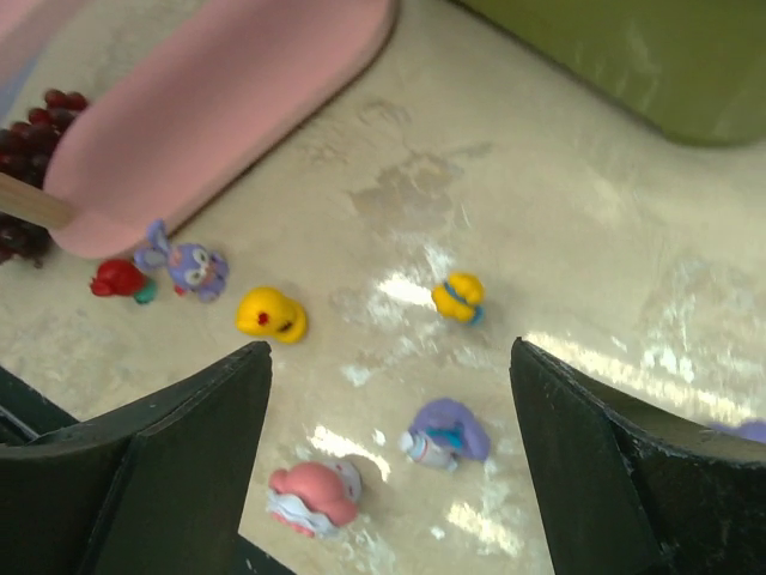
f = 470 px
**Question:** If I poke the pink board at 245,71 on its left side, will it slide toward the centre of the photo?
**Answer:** yes

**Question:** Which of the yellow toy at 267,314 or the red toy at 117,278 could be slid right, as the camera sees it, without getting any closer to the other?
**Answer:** the yellow toy

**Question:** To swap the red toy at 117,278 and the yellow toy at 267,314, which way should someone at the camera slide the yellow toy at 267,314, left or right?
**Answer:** left

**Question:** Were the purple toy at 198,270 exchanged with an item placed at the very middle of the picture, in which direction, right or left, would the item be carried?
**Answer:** left

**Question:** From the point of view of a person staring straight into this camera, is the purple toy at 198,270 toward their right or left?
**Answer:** right

